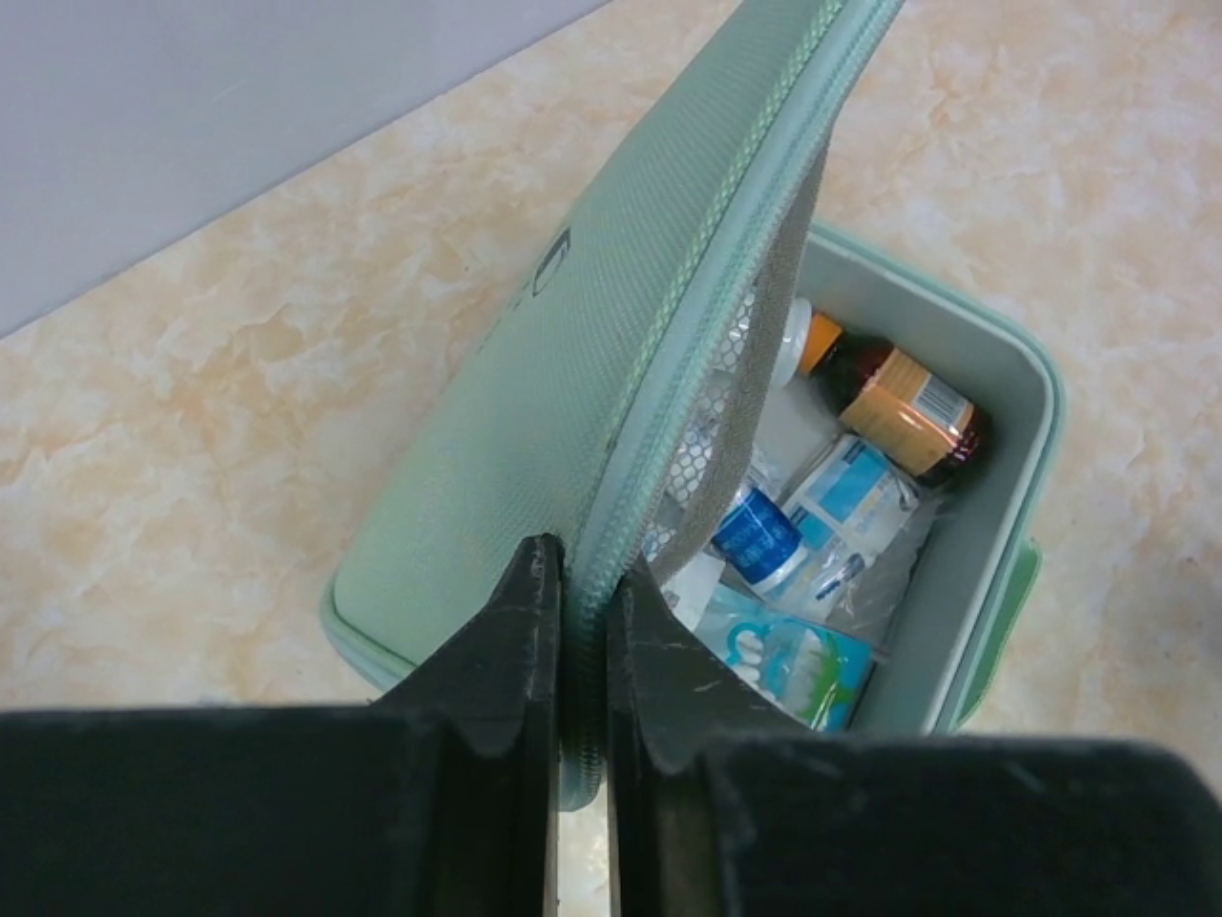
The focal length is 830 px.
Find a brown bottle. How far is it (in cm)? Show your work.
Pixel: (886, 396)
Edge pixels: (807, 335), (968, 460)
Apparent size = √((968 − 807)² + (460 − 335)²) = 204 px
True size ≈ 9.6 cm
Distance from the camera = focal length × true size ÷ apparent size = 830 × 9.6 ÷ 204 = 39.1 cm
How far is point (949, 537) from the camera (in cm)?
38.3
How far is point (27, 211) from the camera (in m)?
0.379
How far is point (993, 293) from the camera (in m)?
0.462
